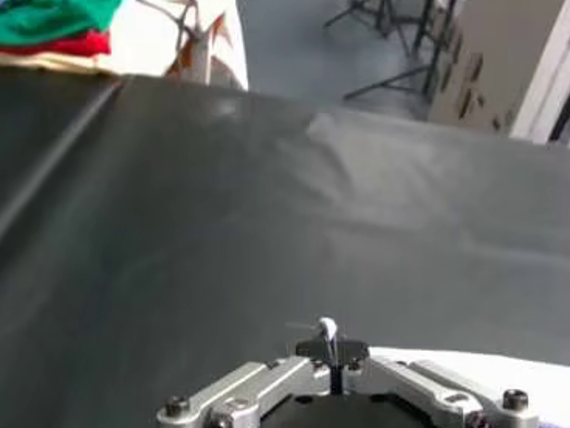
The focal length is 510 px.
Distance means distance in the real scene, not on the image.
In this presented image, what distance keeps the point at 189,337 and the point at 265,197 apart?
6.22 inches

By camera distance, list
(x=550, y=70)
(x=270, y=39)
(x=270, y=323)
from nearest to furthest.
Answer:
(x=270, y=323), (x=550, y=70), (x=270, y=39)

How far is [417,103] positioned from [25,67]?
2.156m

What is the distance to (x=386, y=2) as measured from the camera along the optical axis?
3245 mm

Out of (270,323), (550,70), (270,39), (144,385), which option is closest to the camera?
(144,385)

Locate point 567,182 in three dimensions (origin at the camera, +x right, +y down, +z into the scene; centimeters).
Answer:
(30.2, -3.4, 52.8)

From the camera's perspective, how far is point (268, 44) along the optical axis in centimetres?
284.1

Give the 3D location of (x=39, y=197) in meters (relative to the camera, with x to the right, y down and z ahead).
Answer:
(-0.191, -0.012, 0.405)

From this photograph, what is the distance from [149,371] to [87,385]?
0.034m

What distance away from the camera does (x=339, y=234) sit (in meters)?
0.415

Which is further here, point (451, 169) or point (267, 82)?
point (267, 82)

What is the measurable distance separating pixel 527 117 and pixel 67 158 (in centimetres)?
119.6

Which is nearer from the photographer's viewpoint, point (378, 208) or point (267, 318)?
point (267, 318)

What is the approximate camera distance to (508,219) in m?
0.464

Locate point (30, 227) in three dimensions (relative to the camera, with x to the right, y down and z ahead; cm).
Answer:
(-18.5, 1.0, 37.8)

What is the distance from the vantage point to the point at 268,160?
0.485 metres

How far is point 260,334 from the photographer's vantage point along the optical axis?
0.328m

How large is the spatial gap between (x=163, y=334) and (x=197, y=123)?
261 mm

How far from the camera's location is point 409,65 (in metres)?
2.895

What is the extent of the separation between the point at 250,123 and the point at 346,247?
19.7 cm

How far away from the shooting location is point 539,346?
34.8cm

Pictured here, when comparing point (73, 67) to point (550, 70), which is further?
point (550, 70)

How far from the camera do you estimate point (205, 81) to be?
1.129m
